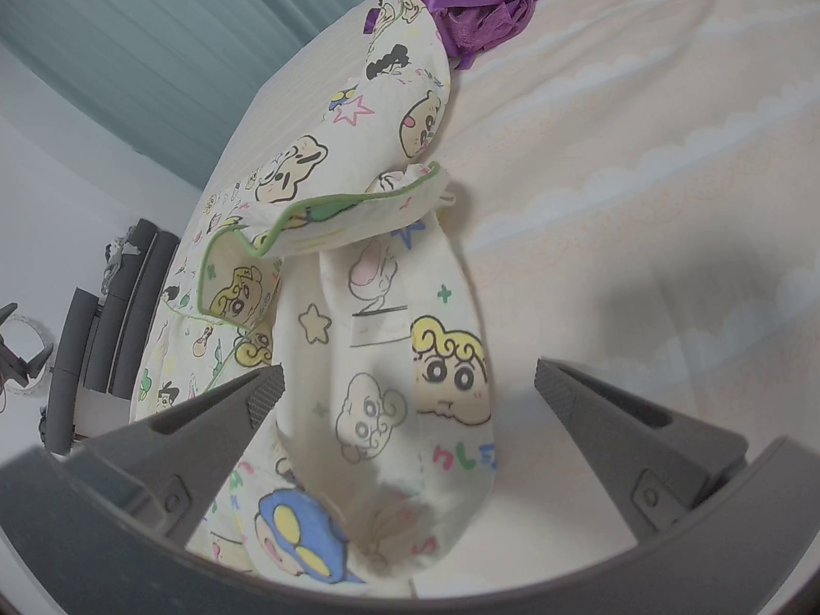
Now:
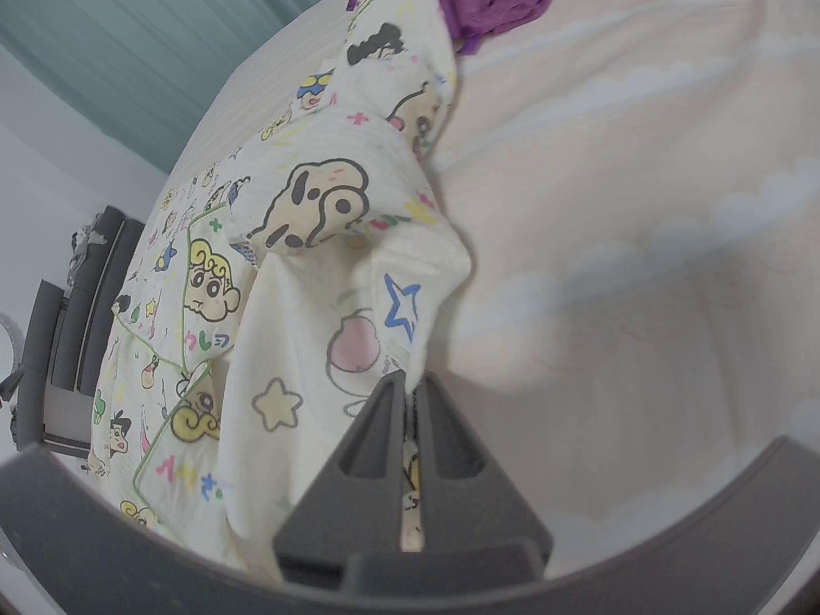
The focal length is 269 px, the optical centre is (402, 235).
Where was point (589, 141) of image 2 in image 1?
[546, 123]
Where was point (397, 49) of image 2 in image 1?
[404, 63]
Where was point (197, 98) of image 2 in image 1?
[225, 116]
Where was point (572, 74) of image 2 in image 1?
[540, 76]
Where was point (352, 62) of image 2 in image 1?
[370, 76]
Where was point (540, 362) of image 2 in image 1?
[508, 265]
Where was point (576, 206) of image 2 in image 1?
[533, 167]
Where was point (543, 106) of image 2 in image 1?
[516, 103]
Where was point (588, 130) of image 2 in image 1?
[546, 116]
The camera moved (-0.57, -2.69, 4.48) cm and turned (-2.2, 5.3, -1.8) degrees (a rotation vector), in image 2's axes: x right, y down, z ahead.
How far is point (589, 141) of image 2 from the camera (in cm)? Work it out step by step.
In image 1: (546, 123)
Lens distortion: too large to triangulate
Depth by eye ≈ 9.2 cm
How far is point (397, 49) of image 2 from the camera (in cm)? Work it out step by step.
In image 1: (404, 63)
Lens distortion: too large to triangulate
Depth by eye ≈ 15.5 cm
